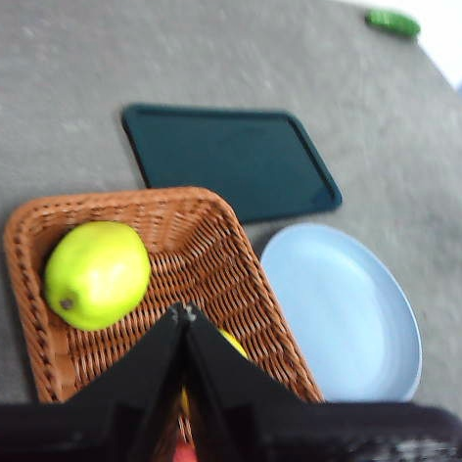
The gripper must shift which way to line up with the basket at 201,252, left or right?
right
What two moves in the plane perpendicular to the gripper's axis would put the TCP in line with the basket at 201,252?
right: 1.6 cm / down: 9.5 cm
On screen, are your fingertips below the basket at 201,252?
yes
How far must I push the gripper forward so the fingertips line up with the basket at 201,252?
26.6 cm
